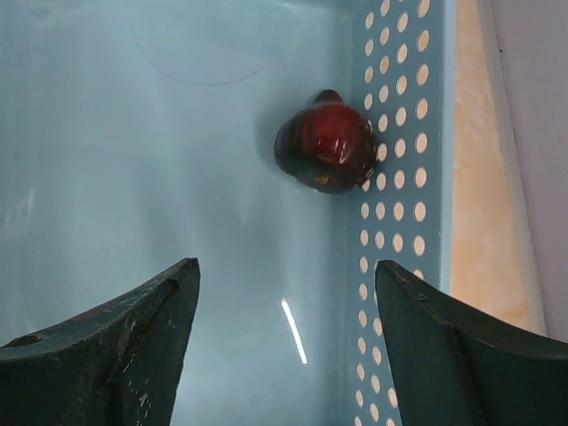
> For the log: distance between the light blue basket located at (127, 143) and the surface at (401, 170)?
Roughly 13.7 cm.
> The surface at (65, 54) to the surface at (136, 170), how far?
Roughly 6.5 cm.
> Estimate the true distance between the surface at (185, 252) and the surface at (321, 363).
Roughly 10.3 cm.
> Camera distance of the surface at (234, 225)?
Roughly 21.6 cm.
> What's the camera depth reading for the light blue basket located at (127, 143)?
Roughly 20.2 cm.
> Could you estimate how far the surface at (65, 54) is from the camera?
Roughly 19.4 cm.
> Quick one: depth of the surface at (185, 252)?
Roughly 20.9 cm.
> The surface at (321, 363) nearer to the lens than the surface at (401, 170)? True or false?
False.
